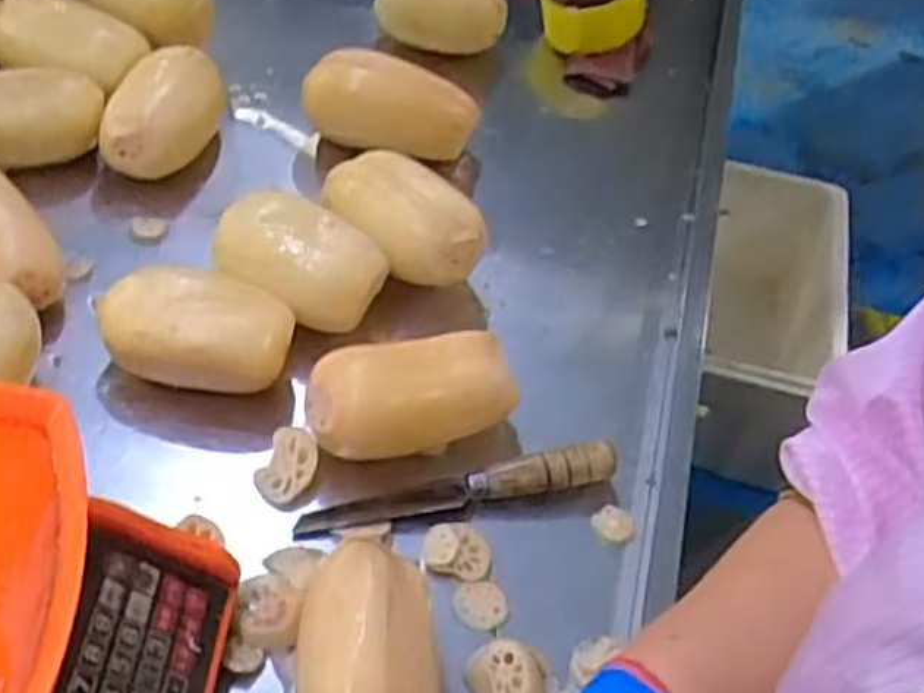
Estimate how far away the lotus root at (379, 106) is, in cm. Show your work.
Endpoints: (302, 89), (479, 119)
Real span ≈ 15.0 cm
Apparent span = √((479 − 302)² + (119 − 89)²) = 180 px
Focal length ≈ 1000 px
Distance from the camera = focal length × real span / apparent span = 1000 × 15.0 / 180 = 83.3 cm
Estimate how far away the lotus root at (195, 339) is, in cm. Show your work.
Endpoints: (95, 315), (291, 343)
Real span ≈ 13.3 cm
Apparent span = √((291 − 95)² + (343 − 315)²) = 198 px
Distance from the camera = focal length × real span / apparent span = 1000 × 13.3 / 198 = 67.2 cm
